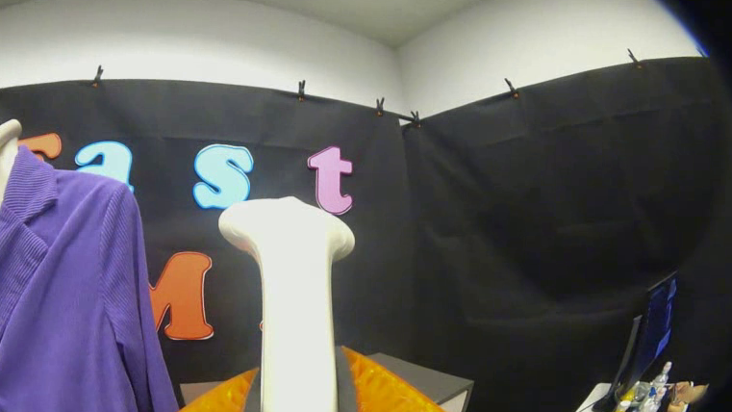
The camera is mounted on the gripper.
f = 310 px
From the camera's viewpoint, the farther of the purple jacket seen at (53, 321) and the point at (411, 74) is the point at (411, 74).
The range from the camera to the steamer seen at (294, 359) is 100 mm.
Of the point at (260, 122) and the point at (290, 350), nearest the camera position is the point at (290, 350).
Out of the point at (357, 306) and the point at (356, 70), closest to the camera is the point at (357, 306).
The estimated distance from the steamer seen at (294, 359) to the purple jacket seen at (53, 321) is 277 mm.
